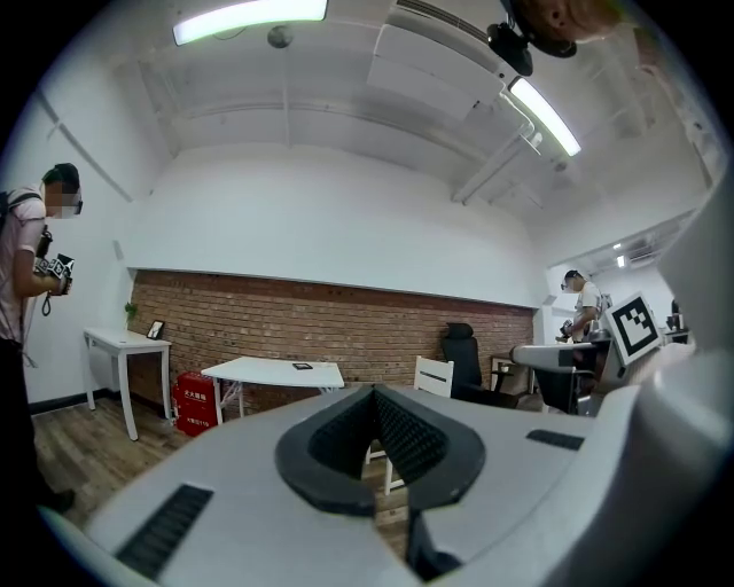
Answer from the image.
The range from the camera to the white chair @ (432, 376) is 1110mm.
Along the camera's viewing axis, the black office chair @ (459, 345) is 1552mm out.
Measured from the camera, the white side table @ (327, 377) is 960mm away.
